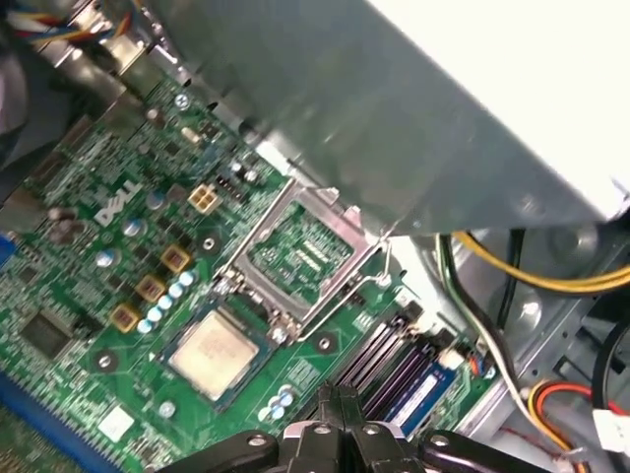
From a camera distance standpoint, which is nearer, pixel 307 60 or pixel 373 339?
pixel 307 60

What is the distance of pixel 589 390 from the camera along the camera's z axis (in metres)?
0.165

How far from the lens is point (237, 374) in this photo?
0.612ft

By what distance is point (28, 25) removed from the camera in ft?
0.432

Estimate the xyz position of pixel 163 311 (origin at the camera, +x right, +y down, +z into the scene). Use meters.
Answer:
(-0.073, 0.034, 0.187)

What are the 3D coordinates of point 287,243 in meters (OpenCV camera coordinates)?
(-0.014, 0.001, 0.194)

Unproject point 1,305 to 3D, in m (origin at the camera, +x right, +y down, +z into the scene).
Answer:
(-0.150, 0.031, 0.184)

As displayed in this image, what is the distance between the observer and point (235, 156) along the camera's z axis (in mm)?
192

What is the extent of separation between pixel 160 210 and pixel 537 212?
0.167 m

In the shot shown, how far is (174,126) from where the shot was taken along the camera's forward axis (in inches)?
7.51

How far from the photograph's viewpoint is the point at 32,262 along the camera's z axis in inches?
7.30

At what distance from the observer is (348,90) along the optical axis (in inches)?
3.24

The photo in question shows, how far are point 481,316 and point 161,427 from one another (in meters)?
0.168

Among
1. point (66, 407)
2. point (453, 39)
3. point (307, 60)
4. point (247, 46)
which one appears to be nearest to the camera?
point (453, 39)

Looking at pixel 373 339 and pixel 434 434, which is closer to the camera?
pixel 434 434

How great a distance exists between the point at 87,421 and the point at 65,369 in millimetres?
27

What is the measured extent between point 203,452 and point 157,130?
15.3 centimetres

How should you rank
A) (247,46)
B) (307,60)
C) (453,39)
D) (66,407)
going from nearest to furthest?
(453,39) < (307,60) < (247,46) < (66,407)

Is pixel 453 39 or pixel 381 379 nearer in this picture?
pixel 453 39

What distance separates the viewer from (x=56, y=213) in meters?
0.174

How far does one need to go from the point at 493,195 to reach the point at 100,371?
0.192 m

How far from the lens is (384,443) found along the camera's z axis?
0.098 meters

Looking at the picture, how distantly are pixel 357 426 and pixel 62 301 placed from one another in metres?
0.156
